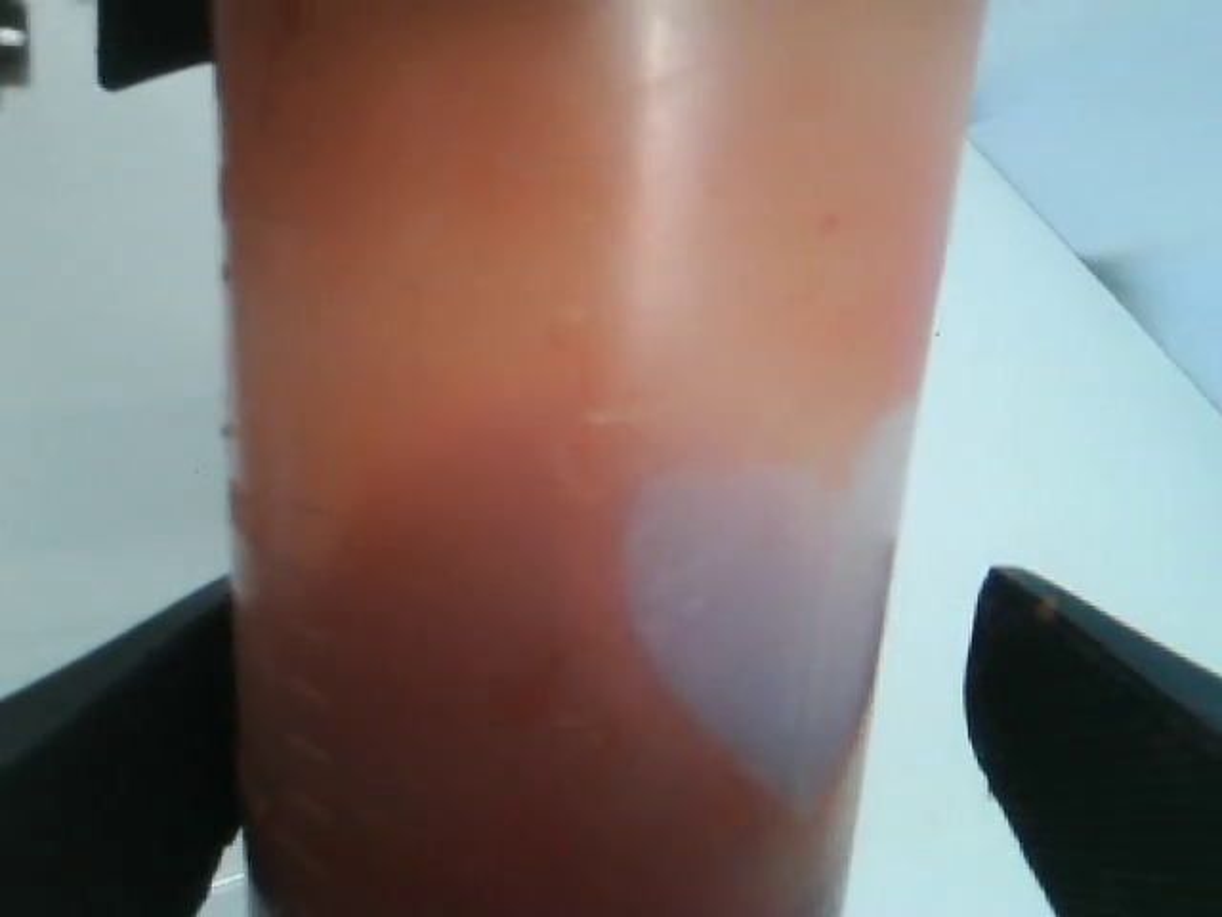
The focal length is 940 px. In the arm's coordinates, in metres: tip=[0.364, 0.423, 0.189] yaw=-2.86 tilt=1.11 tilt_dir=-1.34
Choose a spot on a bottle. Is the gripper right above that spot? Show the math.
Bottle: at (575, 383)
Spot straight below the gripper: (621, 685)
Offset right in the image ≈ -0.013 m
Offset up in the image ≈ -0.008 m, after correcting for the viewing angle (in raw pixels, the point is above the landing spot)
Image right, in the arm's axes = (cos(yaw), sin(yaw)) = (cos(-2.86), sin(-2.86)) = (-0.961, -0.278)
Image up, in the arm's axes = (-sin(yaw), cos(yaw)) = (0.278, -0.961)
Move = offset right × image right + offset up × image up = -0.013 × (-0.961, -0.278) + (-0.008) × (0.278, -0.961) = (0.010, 0.011) m
Target = tip + move = (0.364, 0.423) + (0.010, 0.011) = (0.374, 0.434) m
Distance to move = √(0.010² + 0.011²) = 0.015 m
Lined up (within 0.02 m)? 0.015 < 0.02, so yes
